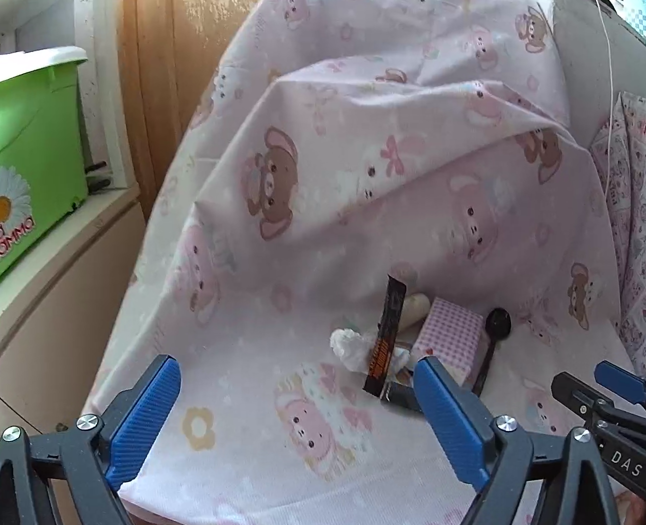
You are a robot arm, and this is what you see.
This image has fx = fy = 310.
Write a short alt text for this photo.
Robot grippers with blue pads face a few small items resting on a pale pink cartoon-print cloth.
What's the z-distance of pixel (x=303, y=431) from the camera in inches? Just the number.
7.5
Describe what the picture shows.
A pale pink cloth printed with cartoon animals is draped under a small pile of items, including a black spoon, a dark stick packet, a checked packet and a crumpled white piece, with black and blue grippers in the foreground and a green container at the left.
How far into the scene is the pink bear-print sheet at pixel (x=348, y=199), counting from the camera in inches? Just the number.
9.5
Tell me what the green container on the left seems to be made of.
Plastic
